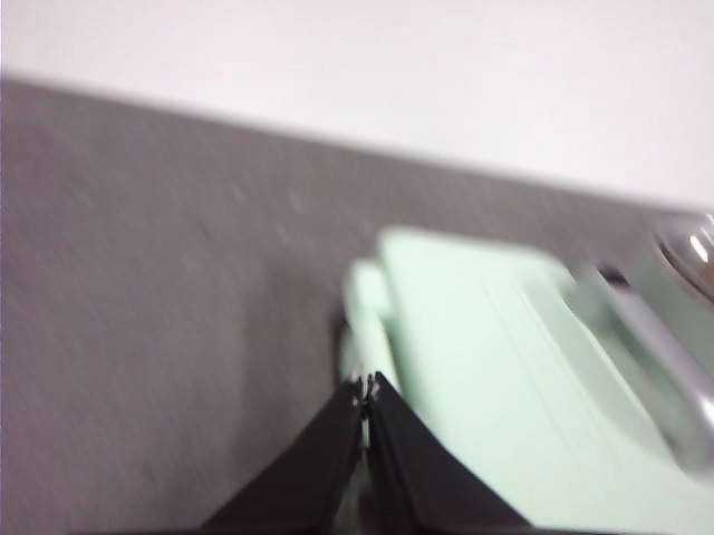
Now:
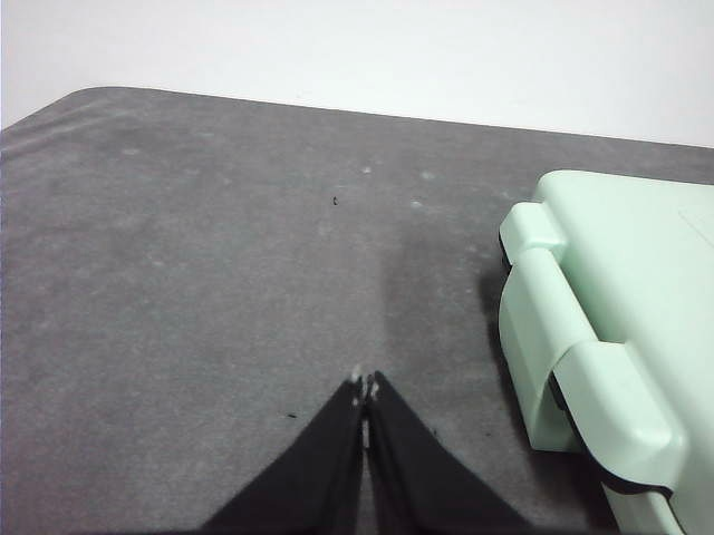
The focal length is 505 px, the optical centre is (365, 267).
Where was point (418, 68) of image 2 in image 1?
[294, 84]
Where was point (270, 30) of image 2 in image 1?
[140, 31]
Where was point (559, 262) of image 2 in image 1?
[385, 328]
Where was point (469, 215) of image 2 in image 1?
[330, 248]
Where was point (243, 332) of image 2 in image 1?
[103, 385]
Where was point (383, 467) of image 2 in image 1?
on the gripper
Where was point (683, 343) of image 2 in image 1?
[456, 419]
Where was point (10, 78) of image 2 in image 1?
out of view
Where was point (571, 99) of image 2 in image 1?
[433, 126]
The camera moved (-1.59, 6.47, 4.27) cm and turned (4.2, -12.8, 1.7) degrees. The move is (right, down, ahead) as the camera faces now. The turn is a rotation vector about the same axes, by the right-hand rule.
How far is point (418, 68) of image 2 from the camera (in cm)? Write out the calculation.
Same point in image 1: (294, 84)
Lens distortion: small
Without the rotation = (294, 84) rotated by (-4.2, 12.8, -1.7) degrees = (403, 127)
Parallax in y = 127 - 68 = 59 px
Pixels from centre = 127 - 267 = -140 px
Depth = (focal length * move down - pixels from centre * move ahead) / parallax = (505 * 6.47 - (-140) * 4.27) / 59 = (3267.35 - (-597.8)) / 59 = 3865.15 / 59 = 65.5 cm
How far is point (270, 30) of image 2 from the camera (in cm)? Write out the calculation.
Same point in image 1: (140, 31)
Lens distortion: small
Without the rotation = (140, 31) rotated by (-4.2, 12.8, -1.7) degrees = (264, 94)
Parallax in y = 94 - 30 = 64 px
Pixels from centre = 94 - 267 = -173 px
Depth = (focal length * move down - pixels from centre * move ahead) / parallax = (505 * 6.47 - (-173) * 4.27) / 64 = (3267.35 - (-738.71)) / 64 = 4006.06 / 64 = 62.6 cm
